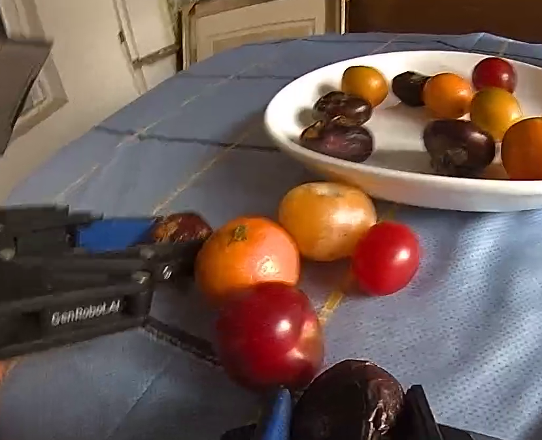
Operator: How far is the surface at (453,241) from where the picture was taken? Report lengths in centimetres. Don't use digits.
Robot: eighteen centimetres
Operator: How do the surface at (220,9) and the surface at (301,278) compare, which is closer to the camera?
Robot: the surface at (301,278)
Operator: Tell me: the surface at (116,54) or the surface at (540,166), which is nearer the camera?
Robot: the surface at (540,166)
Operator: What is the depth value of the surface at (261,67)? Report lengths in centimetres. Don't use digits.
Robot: fifty-three centimetres
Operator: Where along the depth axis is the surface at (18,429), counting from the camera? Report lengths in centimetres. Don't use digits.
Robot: sixteen centimetres
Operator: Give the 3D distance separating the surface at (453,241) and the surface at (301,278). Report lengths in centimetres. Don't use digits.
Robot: eight centimetres
